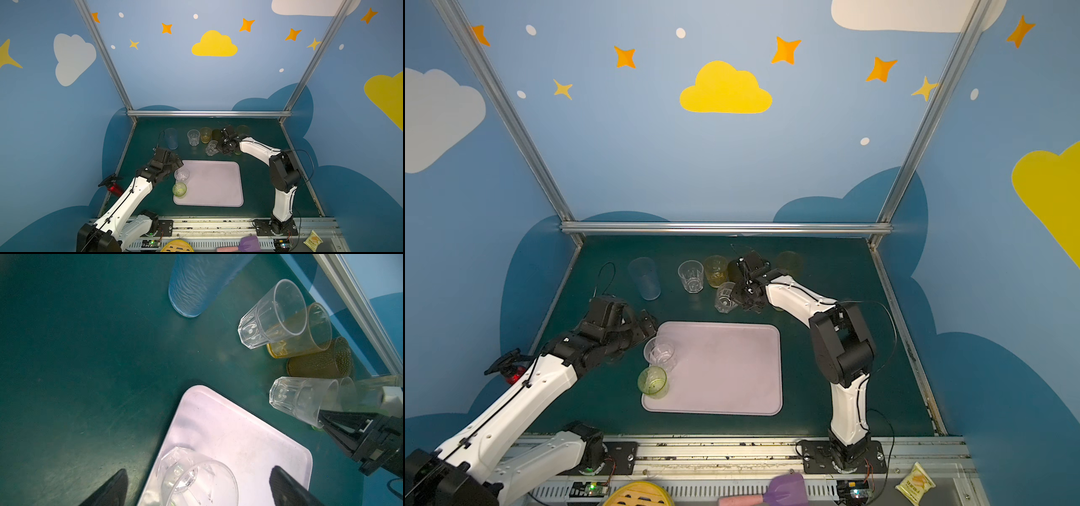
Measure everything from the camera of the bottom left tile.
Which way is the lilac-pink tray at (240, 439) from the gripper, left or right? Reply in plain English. It's right for the lilac-pink tray at (240, 439).
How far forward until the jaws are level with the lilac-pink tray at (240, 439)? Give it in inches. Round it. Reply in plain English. 6 inches more.
